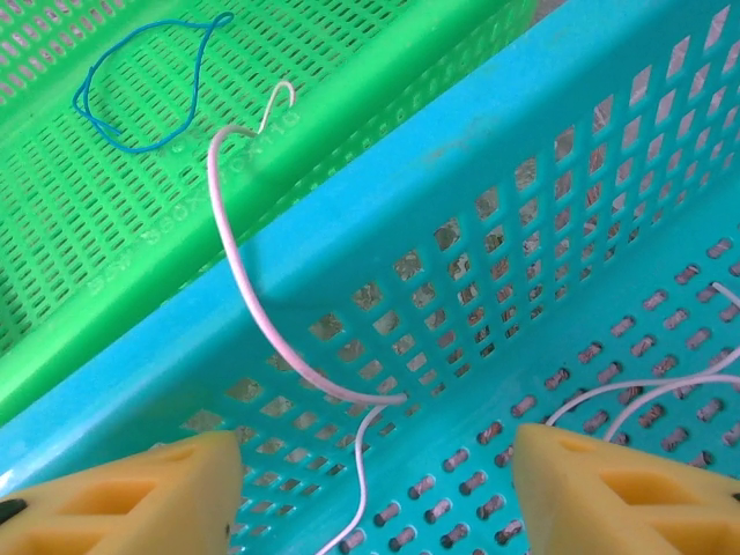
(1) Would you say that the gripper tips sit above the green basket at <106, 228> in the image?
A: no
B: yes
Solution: A
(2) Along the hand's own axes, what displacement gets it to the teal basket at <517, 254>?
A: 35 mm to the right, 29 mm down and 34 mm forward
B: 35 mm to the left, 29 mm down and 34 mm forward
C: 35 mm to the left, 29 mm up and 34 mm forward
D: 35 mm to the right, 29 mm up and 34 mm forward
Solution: D
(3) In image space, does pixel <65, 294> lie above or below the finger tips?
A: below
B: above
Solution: B
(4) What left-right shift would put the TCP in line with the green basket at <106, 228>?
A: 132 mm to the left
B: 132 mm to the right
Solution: A
